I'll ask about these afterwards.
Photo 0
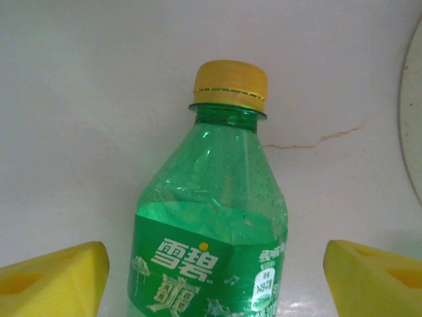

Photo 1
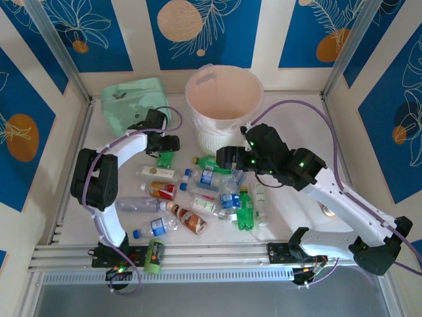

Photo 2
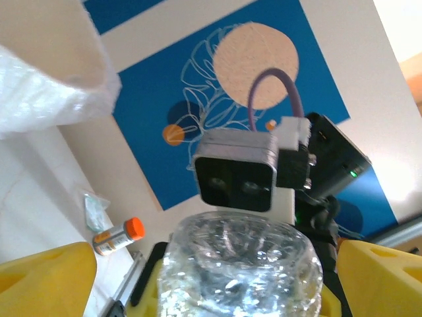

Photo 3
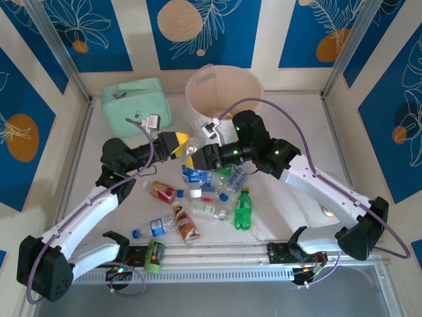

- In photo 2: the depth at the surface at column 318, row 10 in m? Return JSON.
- {"value_m": 0.710}
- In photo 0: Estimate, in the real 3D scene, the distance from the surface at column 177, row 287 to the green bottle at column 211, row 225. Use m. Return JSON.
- {"value_m": 0.022}
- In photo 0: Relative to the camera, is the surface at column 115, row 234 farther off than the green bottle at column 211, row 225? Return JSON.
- {"value": true}
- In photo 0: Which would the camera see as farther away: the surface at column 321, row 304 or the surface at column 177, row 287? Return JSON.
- {"value": "surface at column 321, row 304"}
